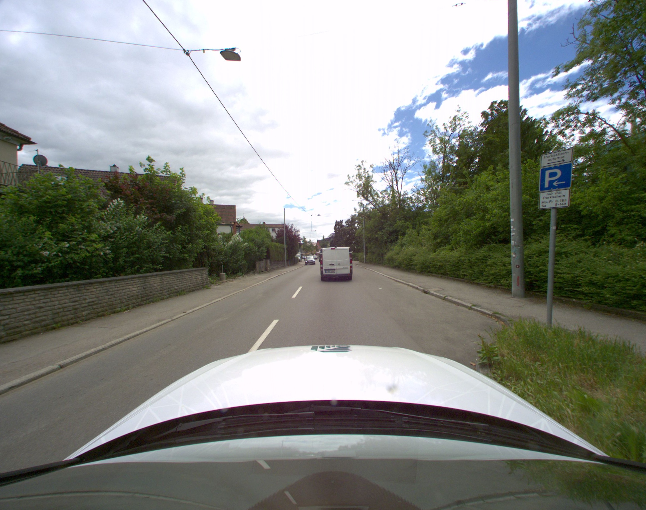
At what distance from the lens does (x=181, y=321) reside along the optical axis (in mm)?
6456

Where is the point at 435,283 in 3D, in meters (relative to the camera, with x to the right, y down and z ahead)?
(4.97, 1.34, 11.10)

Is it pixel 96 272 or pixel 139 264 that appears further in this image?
pixel 139 264

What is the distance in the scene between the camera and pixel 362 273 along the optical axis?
1851 cm

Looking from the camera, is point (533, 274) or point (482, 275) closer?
point (533, 274)

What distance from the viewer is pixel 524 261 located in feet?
23.6

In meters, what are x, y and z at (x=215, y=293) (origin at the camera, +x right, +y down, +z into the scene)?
(-5.24, 1.84, 11.35)

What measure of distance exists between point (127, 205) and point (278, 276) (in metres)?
11.2

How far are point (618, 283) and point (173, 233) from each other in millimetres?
14607

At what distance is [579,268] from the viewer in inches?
231

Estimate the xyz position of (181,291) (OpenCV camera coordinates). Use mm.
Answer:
(-5903, 1504, 9758)

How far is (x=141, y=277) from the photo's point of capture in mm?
8075

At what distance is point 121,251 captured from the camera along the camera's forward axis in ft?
26.6

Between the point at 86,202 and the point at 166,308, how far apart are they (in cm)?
396

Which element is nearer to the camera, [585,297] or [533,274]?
[585,297]

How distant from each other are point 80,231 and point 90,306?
2.36 m

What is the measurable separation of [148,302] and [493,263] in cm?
1199

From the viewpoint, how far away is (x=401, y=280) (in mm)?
13186

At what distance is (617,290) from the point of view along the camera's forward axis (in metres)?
5.08

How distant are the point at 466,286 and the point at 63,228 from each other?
13348 millimetres

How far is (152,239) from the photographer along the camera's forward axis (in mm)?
9230

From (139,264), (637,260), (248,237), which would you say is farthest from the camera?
(248,237)

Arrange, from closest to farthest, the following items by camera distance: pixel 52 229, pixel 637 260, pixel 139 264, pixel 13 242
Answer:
pixel 637 260 < pixel 13 242 < pixel 52 229 < pixel 139 264
